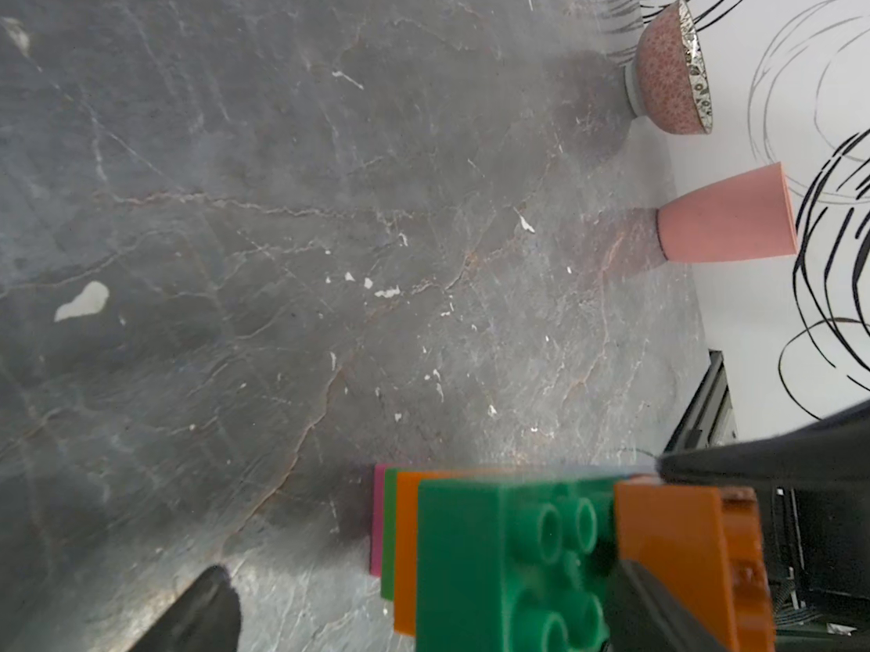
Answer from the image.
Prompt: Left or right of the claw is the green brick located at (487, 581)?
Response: Going by the photo, right.

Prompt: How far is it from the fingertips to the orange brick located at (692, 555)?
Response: That's about 5.1 cm.

